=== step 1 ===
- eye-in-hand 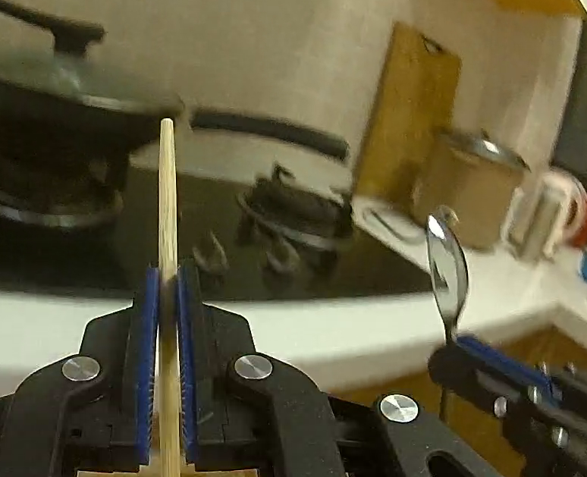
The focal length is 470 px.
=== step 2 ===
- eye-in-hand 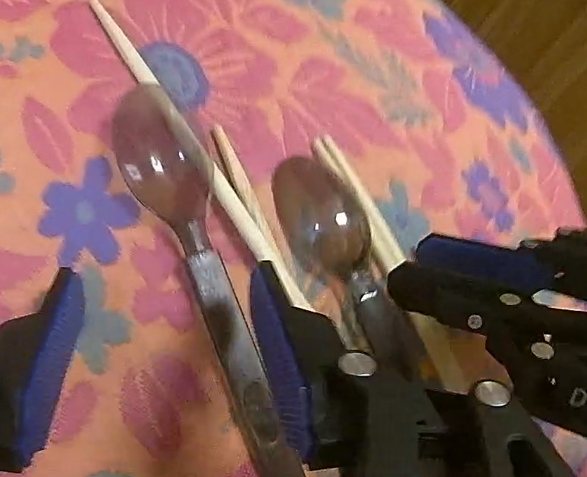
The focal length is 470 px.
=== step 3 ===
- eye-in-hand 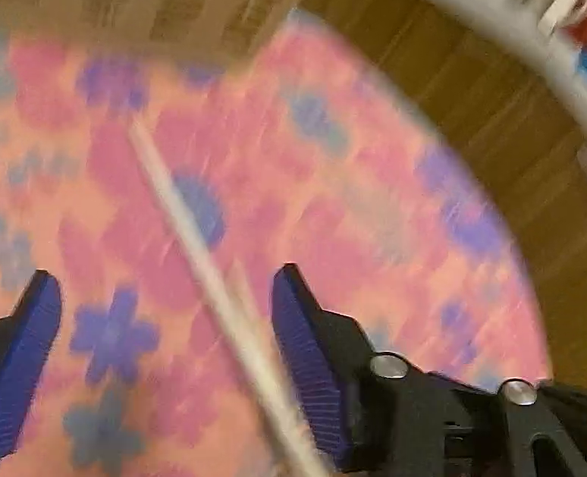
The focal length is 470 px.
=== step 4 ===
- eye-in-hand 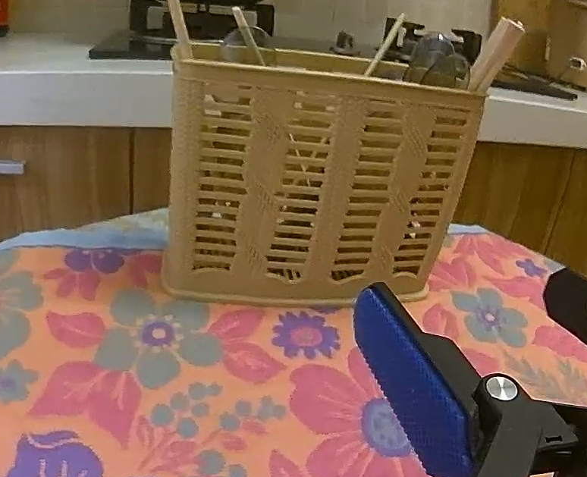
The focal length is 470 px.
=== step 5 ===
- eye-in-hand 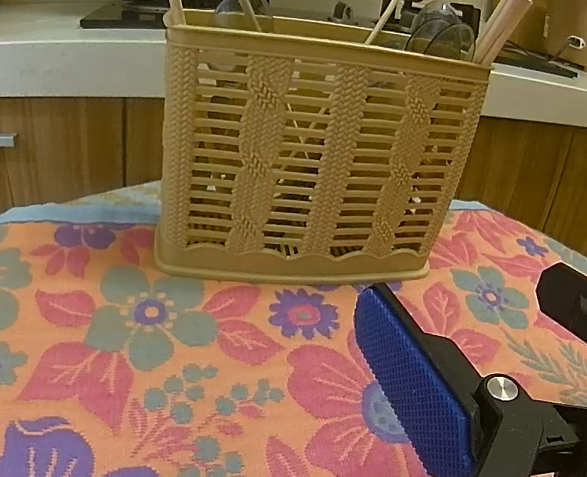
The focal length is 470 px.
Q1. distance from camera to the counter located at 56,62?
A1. Roughly 13.1 inches.

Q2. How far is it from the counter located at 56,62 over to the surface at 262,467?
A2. Roughly 13.5 inches.

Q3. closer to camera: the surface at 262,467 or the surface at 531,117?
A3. The surface at 262,467.

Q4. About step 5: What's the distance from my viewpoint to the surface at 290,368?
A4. Roughly 9.0 inches.

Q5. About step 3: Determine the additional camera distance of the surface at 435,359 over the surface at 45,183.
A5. Roughly 3.6 inches.

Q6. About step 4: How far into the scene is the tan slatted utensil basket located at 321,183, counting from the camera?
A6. Roughly 10.1 inches.

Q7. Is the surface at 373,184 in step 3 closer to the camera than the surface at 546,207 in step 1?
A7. Yes.

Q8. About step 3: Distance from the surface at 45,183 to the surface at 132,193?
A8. Roughly 1.5 inches.

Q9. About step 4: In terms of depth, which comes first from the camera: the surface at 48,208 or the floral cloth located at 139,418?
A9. The floral cloth located at 139,418.

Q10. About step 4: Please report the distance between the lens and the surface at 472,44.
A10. Roughly 27.6 inches.

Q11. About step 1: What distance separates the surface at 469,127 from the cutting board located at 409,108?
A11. Roughly 14.5 inches.

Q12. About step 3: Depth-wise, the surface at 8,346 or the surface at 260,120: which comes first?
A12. The surface at 8,346.

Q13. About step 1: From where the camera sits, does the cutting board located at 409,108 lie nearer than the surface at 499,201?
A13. No.

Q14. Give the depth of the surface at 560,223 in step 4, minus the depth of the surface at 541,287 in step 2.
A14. 18.8 inches.

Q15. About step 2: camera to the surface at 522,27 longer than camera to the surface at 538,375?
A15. Yes.

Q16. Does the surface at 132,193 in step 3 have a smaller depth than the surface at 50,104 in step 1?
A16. Yes.

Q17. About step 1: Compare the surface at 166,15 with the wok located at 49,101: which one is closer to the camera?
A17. The wok located at 49,101.

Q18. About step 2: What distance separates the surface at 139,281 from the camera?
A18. Roughly 5.4 inches.

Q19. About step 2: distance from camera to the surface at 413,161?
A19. Roughly 9.0 inches.

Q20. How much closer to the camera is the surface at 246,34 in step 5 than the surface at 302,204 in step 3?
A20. 1.9 inches.

